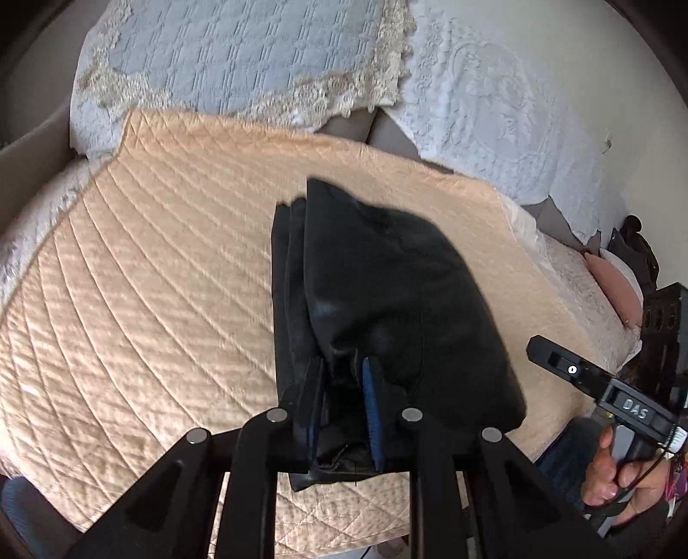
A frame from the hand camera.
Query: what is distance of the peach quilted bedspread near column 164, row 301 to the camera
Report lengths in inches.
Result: 6.9 inches.
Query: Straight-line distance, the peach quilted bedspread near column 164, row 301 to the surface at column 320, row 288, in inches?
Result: 5.2 inches.
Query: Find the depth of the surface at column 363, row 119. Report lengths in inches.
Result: 18.3 inches.
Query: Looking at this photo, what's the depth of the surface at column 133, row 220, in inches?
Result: 8.6 inches.
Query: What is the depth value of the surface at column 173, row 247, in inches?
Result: 8.4 inches.
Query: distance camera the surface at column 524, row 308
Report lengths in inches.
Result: 13.5 inches.
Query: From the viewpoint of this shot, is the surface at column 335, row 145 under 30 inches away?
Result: Yep.
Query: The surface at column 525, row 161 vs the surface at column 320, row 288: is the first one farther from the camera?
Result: Yep.
